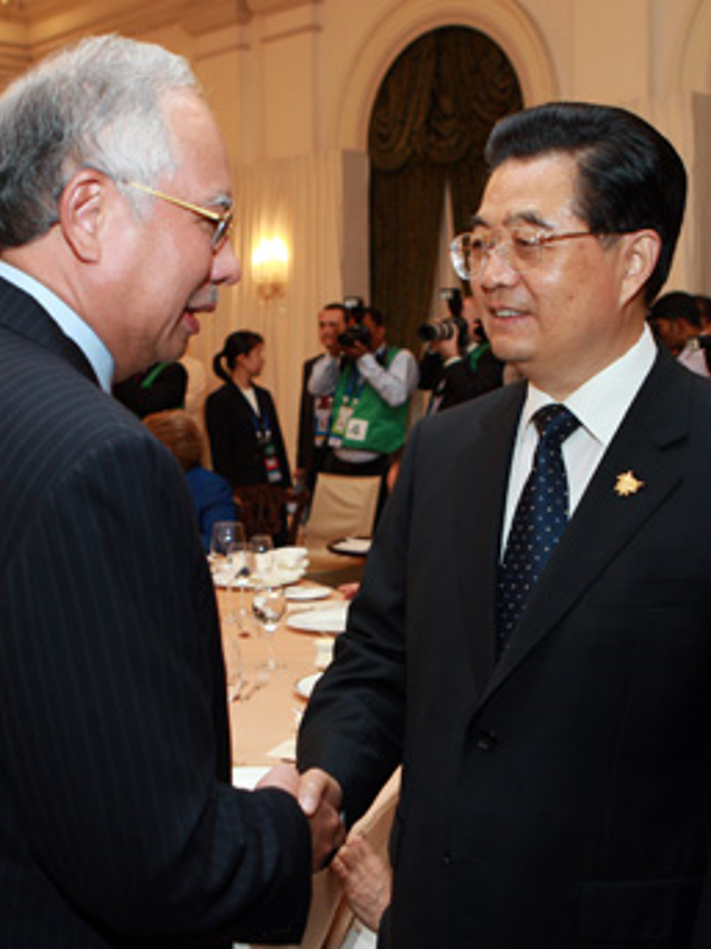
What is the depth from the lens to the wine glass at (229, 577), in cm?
331.2
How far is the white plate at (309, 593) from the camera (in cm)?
386.5
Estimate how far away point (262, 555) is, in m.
3.19
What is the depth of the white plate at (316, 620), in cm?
344.9
